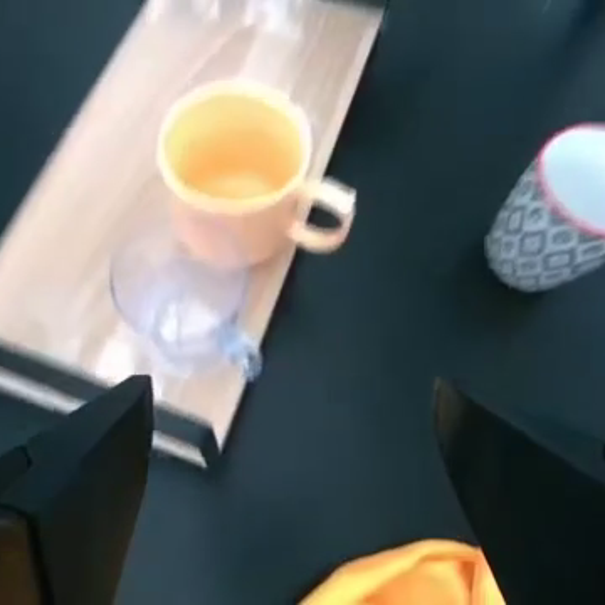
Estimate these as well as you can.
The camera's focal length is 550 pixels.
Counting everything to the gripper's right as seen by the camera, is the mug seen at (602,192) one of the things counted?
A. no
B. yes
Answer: B.
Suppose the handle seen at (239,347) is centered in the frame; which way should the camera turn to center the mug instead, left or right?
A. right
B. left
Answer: A.
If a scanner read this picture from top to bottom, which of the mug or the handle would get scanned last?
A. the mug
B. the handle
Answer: B.
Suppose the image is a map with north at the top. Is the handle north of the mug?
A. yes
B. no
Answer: B.
